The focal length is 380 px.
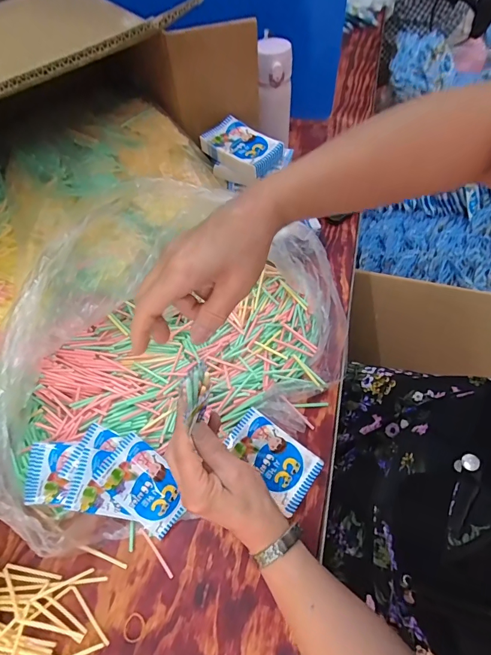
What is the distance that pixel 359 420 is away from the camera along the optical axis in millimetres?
540

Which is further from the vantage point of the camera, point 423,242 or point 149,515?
point 423,242

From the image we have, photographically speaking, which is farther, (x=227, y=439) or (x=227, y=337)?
(x=227, y=337)

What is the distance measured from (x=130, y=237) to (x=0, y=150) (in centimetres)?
23.1

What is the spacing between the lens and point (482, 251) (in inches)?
33.08

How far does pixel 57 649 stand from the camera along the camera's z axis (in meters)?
0.380

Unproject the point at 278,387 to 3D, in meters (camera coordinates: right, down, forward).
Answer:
(0.043, 0.077, 0.490)

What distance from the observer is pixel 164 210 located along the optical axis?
52.2 centimetres

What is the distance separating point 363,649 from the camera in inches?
11.20

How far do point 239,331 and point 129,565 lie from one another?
30.2 cm

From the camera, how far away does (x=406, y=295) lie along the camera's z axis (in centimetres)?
71.4

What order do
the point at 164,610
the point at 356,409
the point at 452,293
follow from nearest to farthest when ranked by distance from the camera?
1. the point at 164,610
2. the point at 356,409
3. the point at 452,293

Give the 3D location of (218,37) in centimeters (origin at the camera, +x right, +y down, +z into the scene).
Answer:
(-3.7, -39.7, 52.1)

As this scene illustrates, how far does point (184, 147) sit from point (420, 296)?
48.9 cm

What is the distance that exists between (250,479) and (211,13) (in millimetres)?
1004

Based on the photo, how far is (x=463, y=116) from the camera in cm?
26.5

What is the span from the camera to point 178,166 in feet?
1.794

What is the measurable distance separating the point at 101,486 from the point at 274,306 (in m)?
0.309

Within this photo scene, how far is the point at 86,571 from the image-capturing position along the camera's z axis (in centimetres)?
41.7

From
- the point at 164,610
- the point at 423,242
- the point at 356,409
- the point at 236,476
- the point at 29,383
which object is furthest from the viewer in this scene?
the point at 423,242

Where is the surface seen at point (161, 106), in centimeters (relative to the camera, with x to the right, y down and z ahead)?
(-13.7, -36.2, 62.5)

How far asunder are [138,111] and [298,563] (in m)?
0.642

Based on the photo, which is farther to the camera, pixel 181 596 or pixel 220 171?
pixel 220 171
